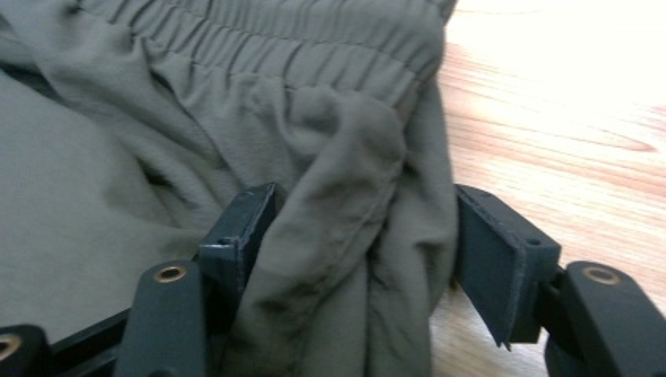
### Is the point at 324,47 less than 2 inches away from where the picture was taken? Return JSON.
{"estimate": false}

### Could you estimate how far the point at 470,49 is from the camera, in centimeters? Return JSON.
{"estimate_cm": 14.2}

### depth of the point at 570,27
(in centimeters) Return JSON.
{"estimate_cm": 14.4}

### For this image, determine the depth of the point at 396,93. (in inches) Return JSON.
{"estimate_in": 3.7}

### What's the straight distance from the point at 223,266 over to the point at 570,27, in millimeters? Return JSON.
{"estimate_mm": 168}

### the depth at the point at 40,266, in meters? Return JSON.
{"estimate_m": 0.095}

